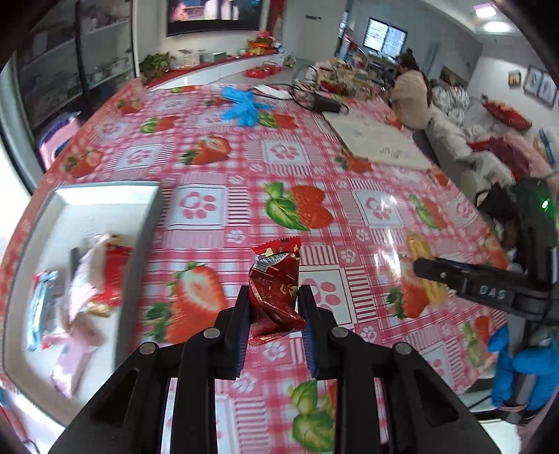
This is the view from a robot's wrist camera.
[request] Find a person and give the pixel. If it isn't there, say "N/A".
[reply] (x=412, y=95)
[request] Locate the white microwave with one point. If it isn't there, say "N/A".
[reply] N/A
[request] Does the white box near (x=105, y=196) fall at a range of less than 400 millimetres from the camera? Answer yes or no. If it isn't there, say "N/A".
[reply] Yes.
[request] Give the depth of the spot at pixel (x=452, y=232) relative to the camera. Tell me briefly.
[reply] Looks like 294 millimetres.
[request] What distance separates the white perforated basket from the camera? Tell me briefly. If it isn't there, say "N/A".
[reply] N/A
[request] Depth estimate for the yellow packet, please. Tell me briefly. If it isn't there, say "N/A".
[reply] About 263 millimetres.
